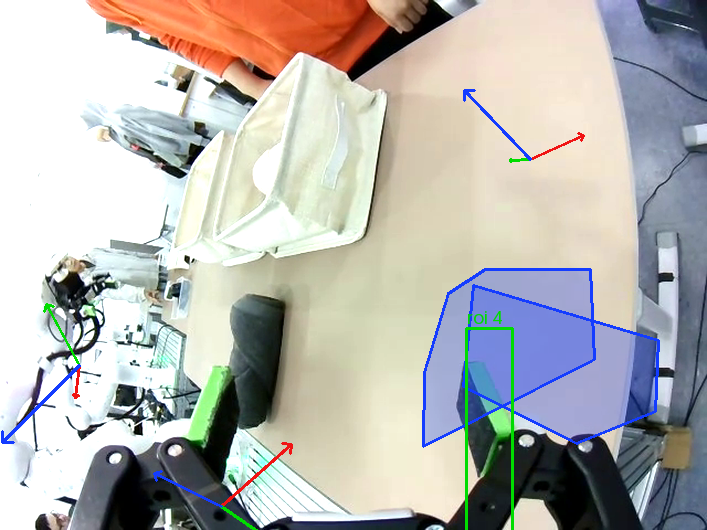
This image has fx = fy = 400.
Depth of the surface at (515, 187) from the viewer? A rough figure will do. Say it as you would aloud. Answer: Thirteen inches.
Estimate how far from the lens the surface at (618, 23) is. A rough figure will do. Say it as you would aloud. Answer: Thirty-eight inches.
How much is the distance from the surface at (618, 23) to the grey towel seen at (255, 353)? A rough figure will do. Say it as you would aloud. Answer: Fifty-nine inches.
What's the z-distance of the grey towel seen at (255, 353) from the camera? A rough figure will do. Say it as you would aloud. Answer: Twenty-three inches.
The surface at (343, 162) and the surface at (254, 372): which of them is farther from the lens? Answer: The surface at (254, 372).
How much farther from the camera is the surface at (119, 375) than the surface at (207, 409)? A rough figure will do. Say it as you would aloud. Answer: Sixty-six inches.
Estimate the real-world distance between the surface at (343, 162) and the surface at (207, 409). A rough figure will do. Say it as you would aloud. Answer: Sixteen inches.
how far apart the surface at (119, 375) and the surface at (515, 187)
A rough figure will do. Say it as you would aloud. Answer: Eighty-two inches.
